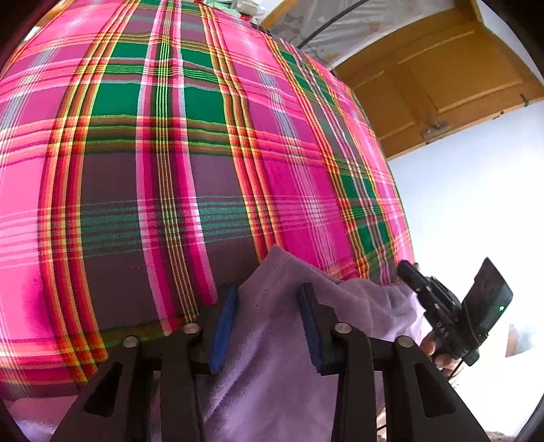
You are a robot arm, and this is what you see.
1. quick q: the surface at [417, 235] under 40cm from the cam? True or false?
False.
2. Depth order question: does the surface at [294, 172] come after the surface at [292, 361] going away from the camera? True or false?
True.
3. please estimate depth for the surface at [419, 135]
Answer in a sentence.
Relative to the camera, the surface at [419, 135] sits at a depth of 84.1cm.
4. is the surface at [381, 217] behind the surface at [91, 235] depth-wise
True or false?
True.
